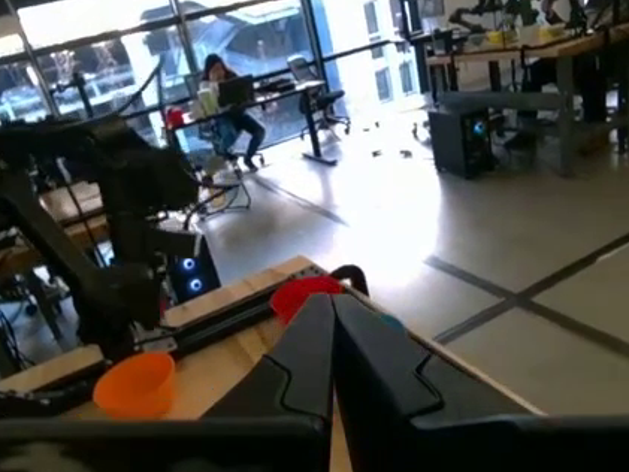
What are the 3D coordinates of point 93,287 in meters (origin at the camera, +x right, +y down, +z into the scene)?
(-0.328, 0.076, 0.707)

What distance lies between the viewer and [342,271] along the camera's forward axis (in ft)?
2.897

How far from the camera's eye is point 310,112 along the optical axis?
5.101 metres

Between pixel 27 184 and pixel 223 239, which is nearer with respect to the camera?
pixel 27 184

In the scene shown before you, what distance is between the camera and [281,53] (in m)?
5.142

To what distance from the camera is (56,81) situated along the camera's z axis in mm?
4351

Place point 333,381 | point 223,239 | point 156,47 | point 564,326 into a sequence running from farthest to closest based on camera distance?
point 156,47 > point 223,239 > point 564,326 > point 333,381

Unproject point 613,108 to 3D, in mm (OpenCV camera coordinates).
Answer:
(2249, -963, 3739)

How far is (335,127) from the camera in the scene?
18.223 feet

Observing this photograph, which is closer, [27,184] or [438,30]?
[27,184]

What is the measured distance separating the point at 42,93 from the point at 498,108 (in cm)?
391.4

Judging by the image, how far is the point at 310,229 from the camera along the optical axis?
3519 millimetres

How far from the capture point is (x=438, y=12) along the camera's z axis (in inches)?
174.07

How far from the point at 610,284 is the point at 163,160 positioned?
7.224 ft

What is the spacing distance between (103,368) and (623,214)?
283.3 cm

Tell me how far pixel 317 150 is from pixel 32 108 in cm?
275.1

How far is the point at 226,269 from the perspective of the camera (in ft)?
10.496

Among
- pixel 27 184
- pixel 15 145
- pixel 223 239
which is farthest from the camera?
pixel 223 239

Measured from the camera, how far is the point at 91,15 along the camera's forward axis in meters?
4.347

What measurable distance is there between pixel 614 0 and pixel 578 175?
123.3 centimetres

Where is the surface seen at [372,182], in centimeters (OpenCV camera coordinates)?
(48.7, -45.0, 416.3)

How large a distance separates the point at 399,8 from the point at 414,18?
0.231 metres

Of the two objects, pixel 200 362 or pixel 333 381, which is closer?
pixel 333 381
